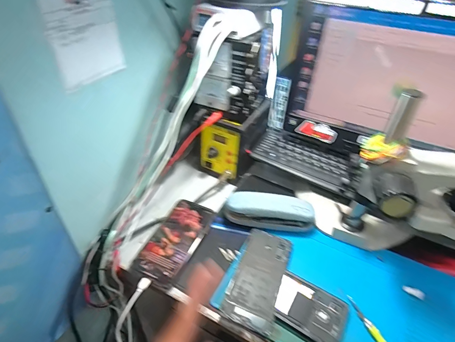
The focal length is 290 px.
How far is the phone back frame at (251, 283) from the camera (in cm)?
45.1
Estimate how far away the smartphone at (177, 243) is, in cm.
49.7
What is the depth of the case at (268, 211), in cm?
53.1
